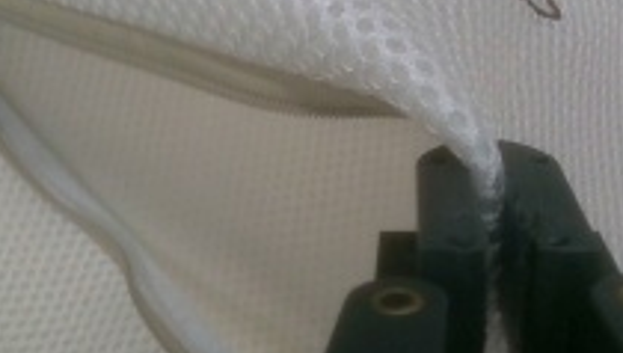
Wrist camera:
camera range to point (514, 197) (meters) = 0.090
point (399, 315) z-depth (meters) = 0.070
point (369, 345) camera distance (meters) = 0.065
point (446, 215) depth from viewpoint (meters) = 0.086
